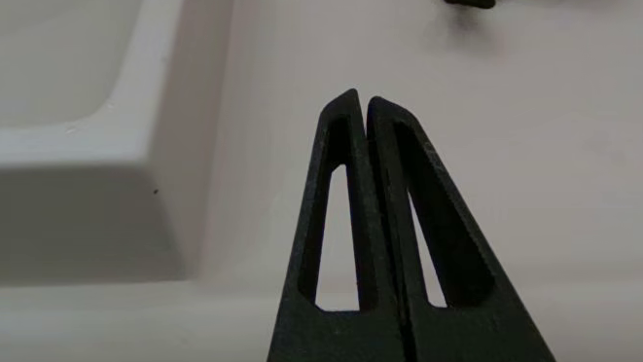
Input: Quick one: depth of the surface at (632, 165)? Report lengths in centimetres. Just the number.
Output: 23.5
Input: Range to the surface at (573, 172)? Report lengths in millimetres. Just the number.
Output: 234
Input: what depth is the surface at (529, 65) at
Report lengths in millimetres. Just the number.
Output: 276
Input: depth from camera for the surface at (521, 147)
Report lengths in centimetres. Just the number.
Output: 24.4
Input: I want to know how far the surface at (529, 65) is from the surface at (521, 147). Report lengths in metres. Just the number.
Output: 0.052
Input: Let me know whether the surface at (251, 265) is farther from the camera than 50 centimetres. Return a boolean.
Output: false
